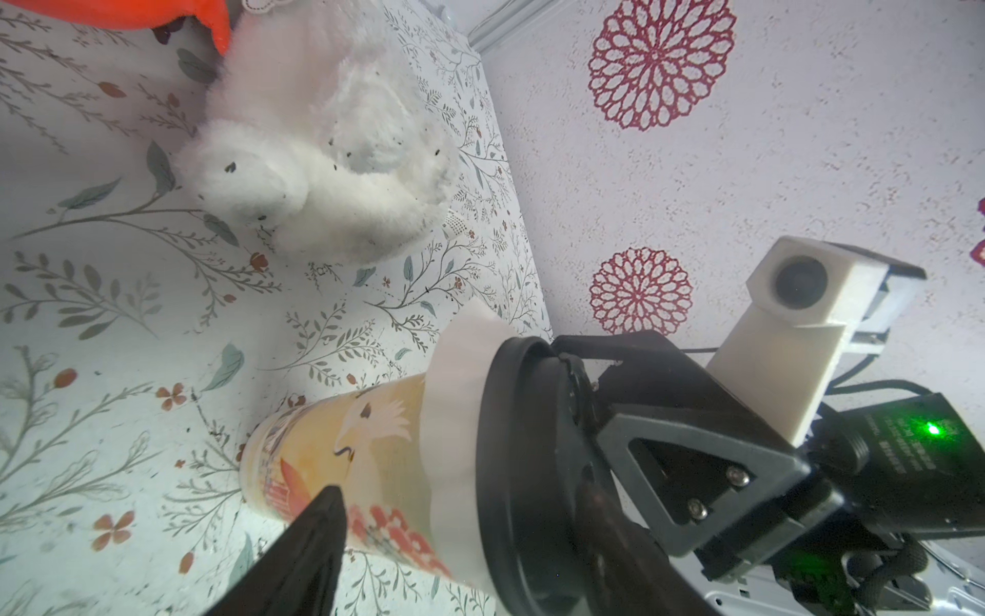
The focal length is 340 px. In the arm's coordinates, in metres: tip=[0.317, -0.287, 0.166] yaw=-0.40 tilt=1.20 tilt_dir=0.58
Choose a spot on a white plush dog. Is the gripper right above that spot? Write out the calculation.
White plush dog: at (295, 127)
Going straight down, the gripper lands at: (411, 496)
Error right in the picture ≈ -0.034 m
Error up in the picture ≈ 0.159 m
Picture right, in the arm's axes = (cos(yaw), sin(yaw)) = (cos(-0.40), sin(-0.40)) = (0.921, -0.389)
Picture up, in the arm's axes = (-sin(yaw), cos(yaw)) = (0.389, 0.921)
Move = error right · picture right + error up · picture up = -0.034 · (0.921, -0.389) + 0.159 · (0.389, 0.921) = (0.031, 0.160) m
Goal = tip + move = (0.317, -0.287) + (0.031, 0.160) = (0.348, -0.127) m
Length of the move = √(0.031² + 0.160²) = 0.163 m
Lined up (within 0.02 m)? 0.163 ≥ 0.02, so no
